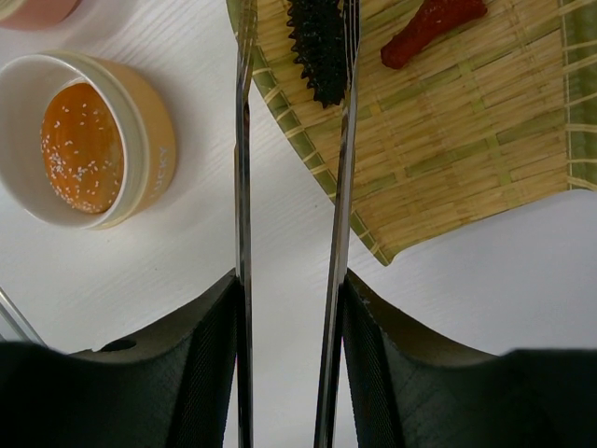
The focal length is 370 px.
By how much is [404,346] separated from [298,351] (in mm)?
239

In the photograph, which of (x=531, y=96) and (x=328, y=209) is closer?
(x=531, y=96)

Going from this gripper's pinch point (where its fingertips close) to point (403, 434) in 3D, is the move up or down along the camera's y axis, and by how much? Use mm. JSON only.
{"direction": "down", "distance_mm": 18}

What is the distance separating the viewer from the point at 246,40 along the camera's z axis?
203 mm

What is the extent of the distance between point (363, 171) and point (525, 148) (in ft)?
0.292

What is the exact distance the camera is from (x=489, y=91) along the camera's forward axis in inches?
7.91

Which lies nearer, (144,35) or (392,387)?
(392,387)

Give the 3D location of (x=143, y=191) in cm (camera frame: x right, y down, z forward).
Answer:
(-10.2, -2.3, 23.9)

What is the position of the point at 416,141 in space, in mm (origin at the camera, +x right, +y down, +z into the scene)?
(70, -51, 217)

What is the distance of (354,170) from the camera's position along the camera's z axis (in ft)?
0.730

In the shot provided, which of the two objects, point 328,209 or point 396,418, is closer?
point 396,418

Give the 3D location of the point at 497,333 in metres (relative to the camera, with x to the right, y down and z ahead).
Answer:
(0.142, 0.076, 0.258)

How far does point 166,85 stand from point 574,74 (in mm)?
244

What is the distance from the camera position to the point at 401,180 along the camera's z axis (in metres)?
0.221

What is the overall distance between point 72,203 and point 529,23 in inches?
11.34

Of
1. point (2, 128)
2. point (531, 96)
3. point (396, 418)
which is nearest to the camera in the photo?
point (396, 418)

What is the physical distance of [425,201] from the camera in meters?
0.219

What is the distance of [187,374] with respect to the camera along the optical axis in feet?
0.250

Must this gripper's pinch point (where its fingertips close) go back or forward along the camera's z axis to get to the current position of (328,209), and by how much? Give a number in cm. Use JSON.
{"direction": "forward", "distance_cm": 10.9}

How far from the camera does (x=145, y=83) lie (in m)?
0.247

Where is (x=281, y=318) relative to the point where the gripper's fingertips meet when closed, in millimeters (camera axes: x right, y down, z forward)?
(-10, 53, 145)

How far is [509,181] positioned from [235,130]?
17.6cm

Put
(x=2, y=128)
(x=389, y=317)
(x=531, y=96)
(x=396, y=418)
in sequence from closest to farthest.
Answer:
1. (x=396, y=418)
2. (x=389, y=317)
3. (x=531, y=96)
4. (x=2, y=128)

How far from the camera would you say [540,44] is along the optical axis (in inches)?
7.25

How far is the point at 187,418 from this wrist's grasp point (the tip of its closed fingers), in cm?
7.8

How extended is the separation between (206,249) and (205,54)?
14.2 centimetres

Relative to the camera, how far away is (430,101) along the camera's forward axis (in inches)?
8.39
